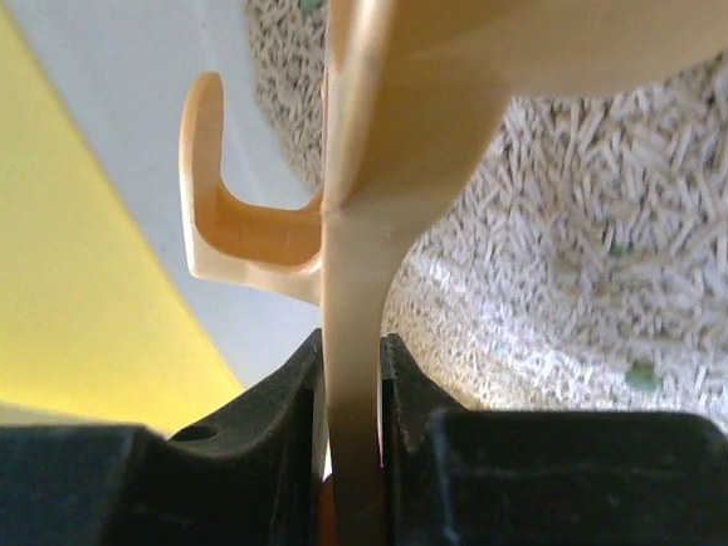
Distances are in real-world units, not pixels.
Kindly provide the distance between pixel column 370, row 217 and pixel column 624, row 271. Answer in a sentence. The direct distance between pixel column 370, row 217 and pixel column 624, row 271 works out to 6.9 centimeters.
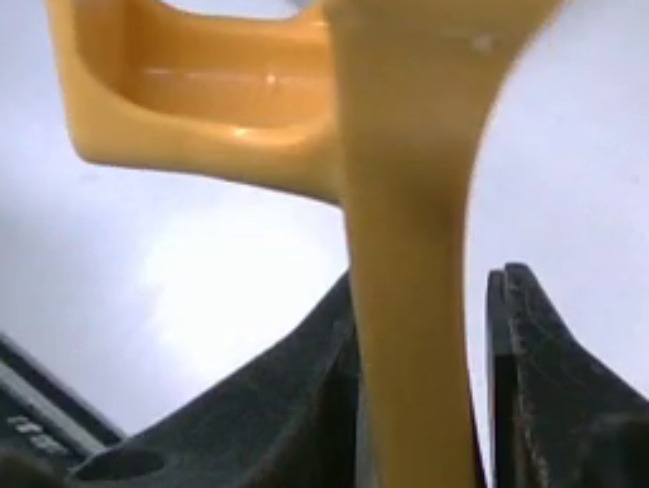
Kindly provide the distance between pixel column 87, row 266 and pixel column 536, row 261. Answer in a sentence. The direct distance between pixel column 87, row 266 and pixel column 536, row 261 works out to 18.1 centimeters.
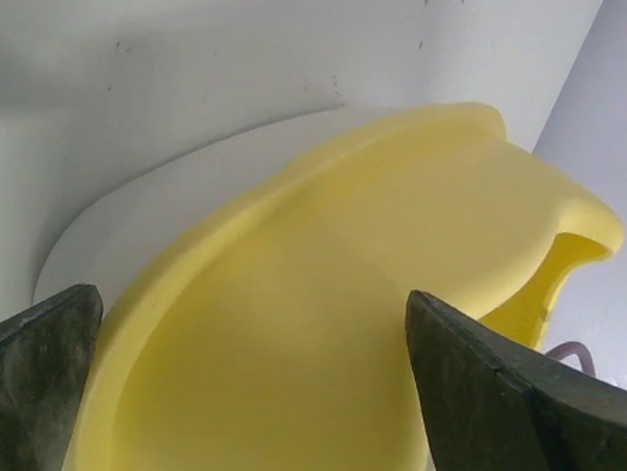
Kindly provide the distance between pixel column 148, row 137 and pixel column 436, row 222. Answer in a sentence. The direct distance between pixel column 148, row 137 and pixel column 436, row 222 works out to 12.2 centimeters.
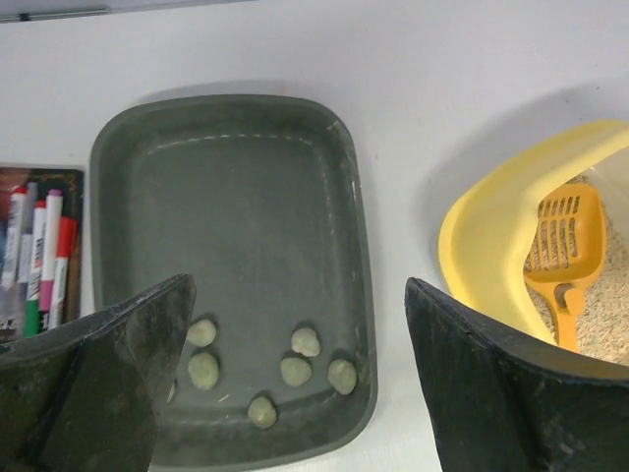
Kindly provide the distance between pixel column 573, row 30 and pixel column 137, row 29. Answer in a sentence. The direct distance between pixel column 573, row 30 and pixel column 137, row 29 works out to 54.5 centimeters.
